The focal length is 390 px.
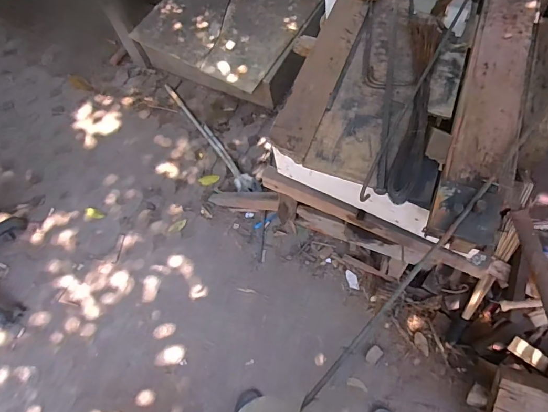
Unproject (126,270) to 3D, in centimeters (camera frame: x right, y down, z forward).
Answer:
(-52.0, 23.0, 150.3)

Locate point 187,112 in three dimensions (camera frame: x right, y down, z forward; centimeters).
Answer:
(-35.3, -39.4, 169.2)

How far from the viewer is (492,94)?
0.681 m

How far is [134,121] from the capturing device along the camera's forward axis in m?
1.723

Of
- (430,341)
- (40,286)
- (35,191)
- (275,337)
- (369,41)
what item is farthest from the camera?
(35,191)

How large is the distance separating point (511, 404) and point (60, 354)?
1.366m

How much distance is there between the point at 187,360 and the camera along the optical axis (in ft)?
4.460

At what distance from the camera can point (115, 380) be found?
4.477ft

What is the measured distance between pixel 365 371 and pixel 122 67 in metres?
1.598

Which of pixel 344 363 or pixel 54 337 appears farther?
pixel 54 337

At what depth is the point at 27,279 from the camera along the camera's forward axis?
1493 millimetres

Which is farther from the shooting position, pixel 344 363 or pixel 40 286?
pixel 40 286

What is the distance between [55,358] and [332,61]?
4.294ft

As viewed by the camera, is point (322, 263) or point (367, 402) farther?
point (322, 263)

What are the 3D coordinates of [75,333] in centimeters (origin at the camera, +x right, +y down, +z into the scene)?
(-65.8, 42.7, 144.1)

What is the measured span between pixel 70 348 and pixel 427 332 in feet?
3.866

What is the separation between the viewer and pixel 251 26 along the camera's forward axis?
160.3cm

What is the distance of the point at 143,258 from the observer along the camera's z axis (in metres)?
1.517

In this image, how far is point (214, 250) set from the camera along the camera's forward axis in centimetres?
148.1

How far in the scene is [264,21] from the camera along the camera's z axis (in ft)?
5.288

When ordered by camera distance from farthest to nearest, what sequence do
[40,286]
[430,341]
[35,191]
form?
[35,191] > [40,286] > [430,341]

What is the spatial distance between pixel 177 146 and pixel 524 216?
141.8 cm

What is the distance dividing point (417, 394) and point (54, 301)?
125.9 cm
